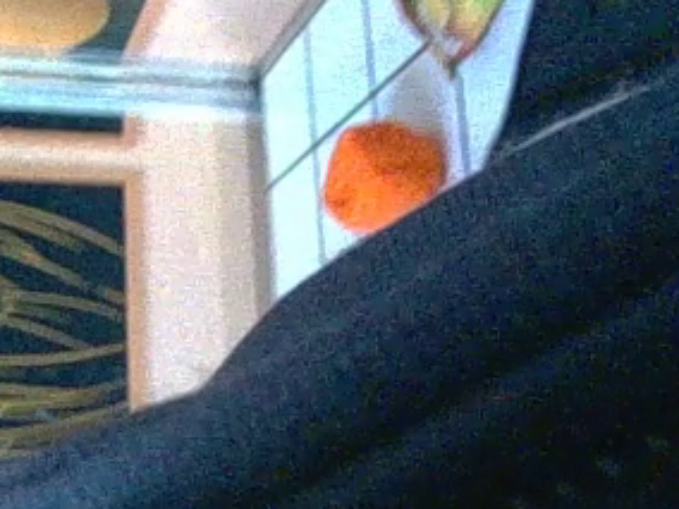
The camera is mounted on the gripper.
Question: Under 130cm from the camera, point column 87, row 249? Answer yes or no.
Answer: yes

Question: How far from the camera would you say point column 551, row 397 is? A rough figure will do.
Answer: Around 7cm.

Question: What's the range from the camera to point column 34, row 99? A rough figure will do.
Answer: 83cm, roughly.

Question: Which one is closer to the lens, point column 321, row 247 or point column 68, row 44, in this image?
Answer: Should be point column 321, row 247.

